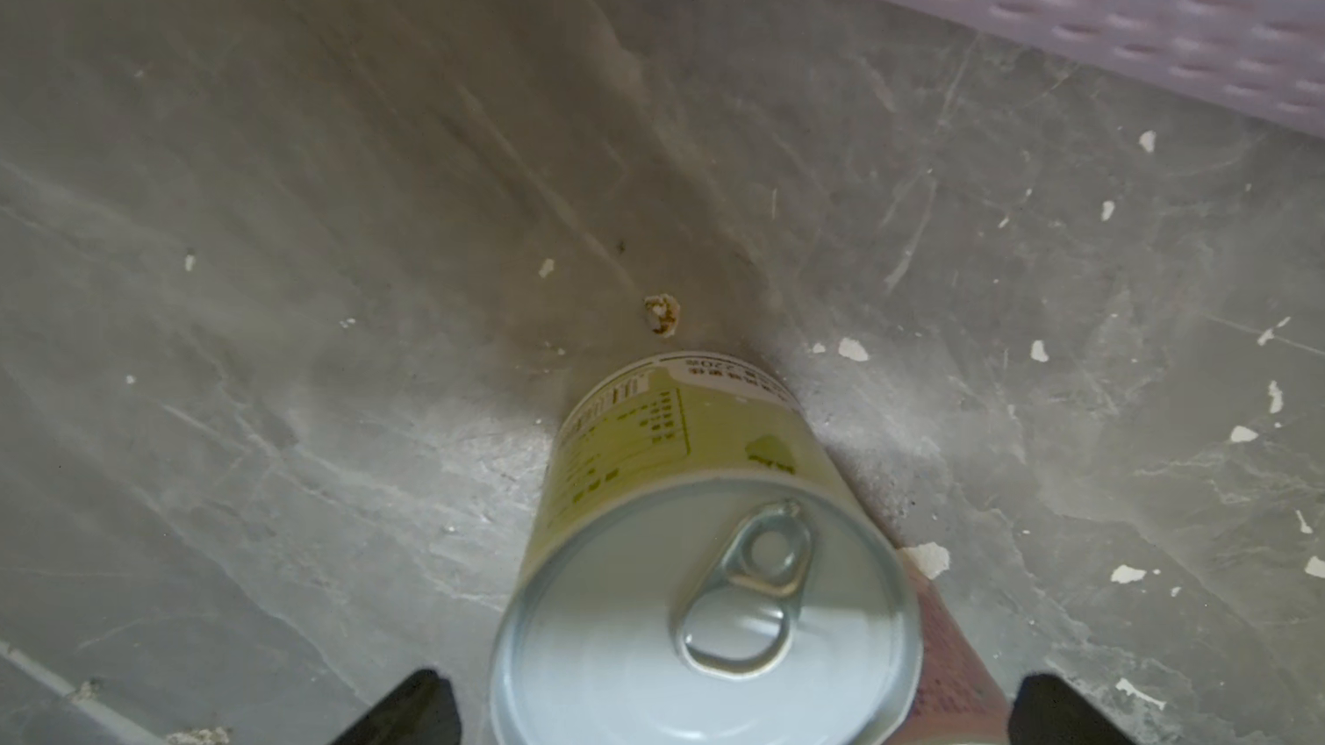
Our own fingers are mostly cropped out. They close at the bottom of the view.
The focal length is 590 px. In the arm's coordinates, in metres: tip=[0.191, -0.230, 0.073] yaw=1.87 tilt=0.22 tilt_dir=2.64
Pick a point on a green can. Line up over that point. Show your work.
Green can: at (697, 582)
Where the gripper would land: (717, 663)
Error right in the image ≈ -0.003 m
Error up in the image ≈ 0.015 m
Image right, in the arm's axes = (cos(yaw), sin(yaw)) = (cos(1.87), sin(1.87)) = (-0.295, 0.956)
Image up, in the arm's axes = (-sin(yaw), cos(yaw)) = (-0.956, -0.295)
Move = error right × image right + error up × image up = -0.003 × (-0.295, 0.956) + 0.015 × (-0.956, -0.295) = (-0.013, -0.007) m
New position = tip + move = (0.191, -0.230) + (-0.013, -0.007) = (0.178, -0.237) m
Distance to move = √((-0.013)² + (-0.007)²) = 0.015 m
Lined up to begin with (within 0.02 m)? 0.015 < 0.02, so yes
